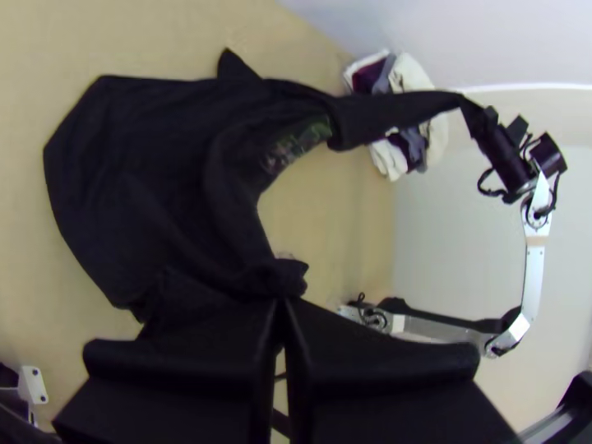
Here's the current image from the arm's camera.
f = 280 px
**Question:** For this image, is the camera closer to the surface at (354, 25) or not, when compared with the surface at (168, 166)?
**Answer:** No.

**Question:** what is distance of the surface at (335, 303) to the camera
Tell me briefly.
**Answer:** Estimated at 24.6 inches.

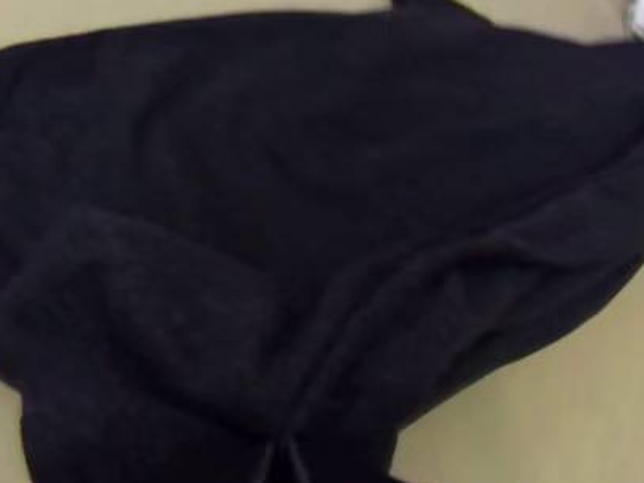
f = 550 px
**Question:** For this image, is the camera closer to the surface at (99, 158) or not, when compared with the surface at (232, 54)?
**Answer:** Yes.

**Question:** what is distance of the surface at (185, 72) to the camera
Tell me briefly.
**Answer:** Estimated at 10.2 inches.

